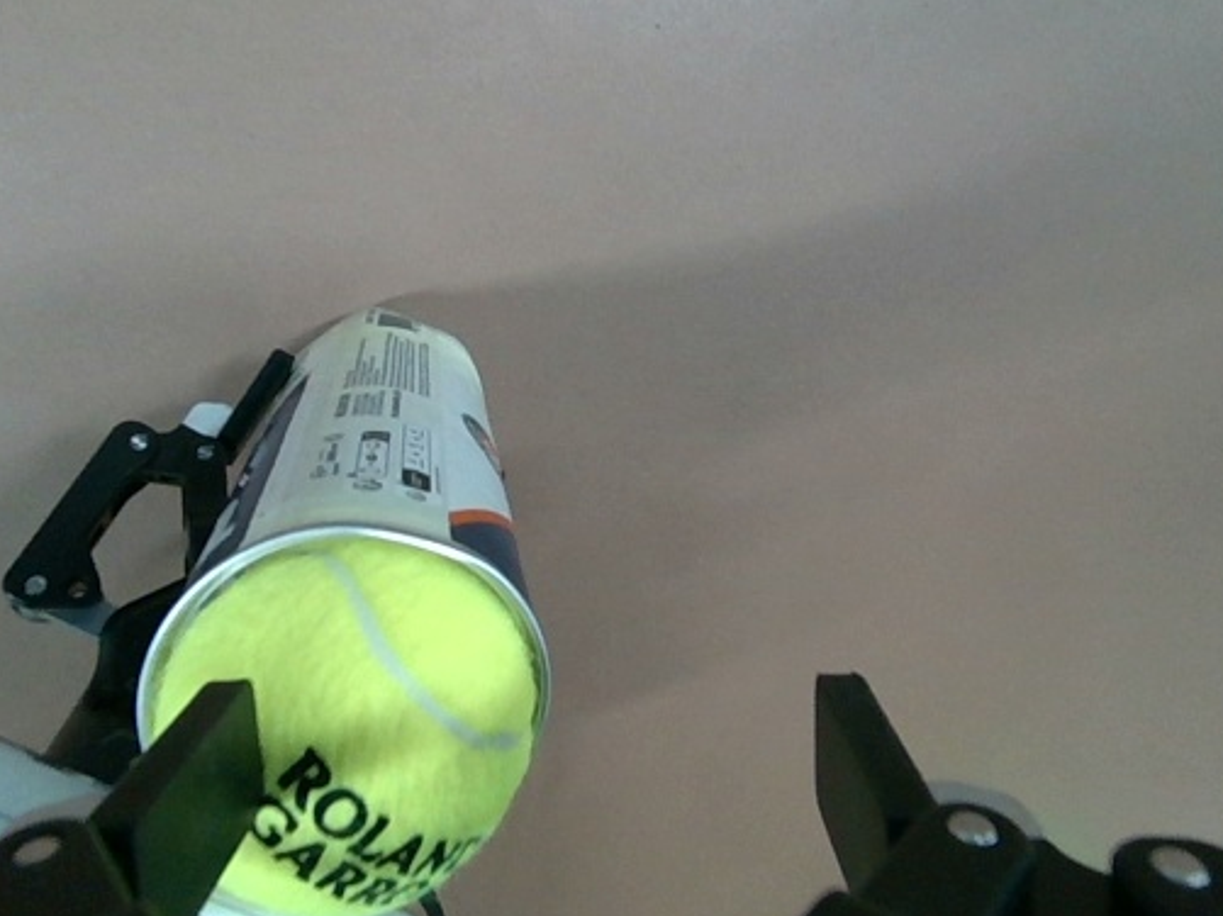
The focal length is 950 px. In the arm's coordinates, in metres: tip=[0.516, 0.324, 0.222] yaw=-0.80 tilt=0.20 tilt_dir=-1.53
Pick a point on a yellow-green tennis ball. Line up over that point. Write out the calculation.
Yellow-green tennis ball: at (388, 663)
Spot straight below the gripper: (534, 658)
Offset right in the picture ~ -0.026 m
Offset up in the picture ~ 0.008 m
Picture right, in the arm's axes = (cos(yaw), sin(yaw)) = (cos(-0.80), sin(-0.80)) = (0.697, -0.717)
Picture up, in the arm's axes = (-sin(yaw), cos(yaw)) = (0.717, 0.697)
Move = offset right * picture right + offset up * picture up = -0.026 * (0.697, -0.717) + 0.008 * (0.717, 0.697) = (-0.012, 0.024) m
Goal = tip + move = (0.516, 0.324) + (-0.012, 0.024) = (0.504, 0.348) m
Distance to move = sqrt((-0.012)**2 + 0.024**2) = 0.027 m
Lined up to begin with (within 0.02 m)? 0.027 >= 0.02, so no
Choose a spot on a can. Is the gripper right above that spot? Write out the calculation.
Can: at (371, 449)
Spot straight below the gripper: (534, 658)
Offset right in the picture ~ -0.030 m
Offset up in the picture ~ 0.029 m
Picture right, in the arm's axes = (cos(yaw), sin(yaw)) = (cos(-0.80), sin(-0.80)) = (0.697, -0.717)
Picture up, in the arm's axes = (-sin(yaw), cos(yaw)) = (0.717, 0.697)
Move = offset right * picture right + offset up * picture up = -0.030 * (0.697, -0.717) + 0.029 * (0.717, 0.697) = (0.000, 0.042) m
Goal = tip + move = (0.516, 0.324) + (0.000, 0.042) = (0.516, 0.366) m
Distance to move = sqrt(0.000**2 + 0.042**2) = 0.042 m
Lined up (within 0.02 m)? 0.042 >= 0.02, so no
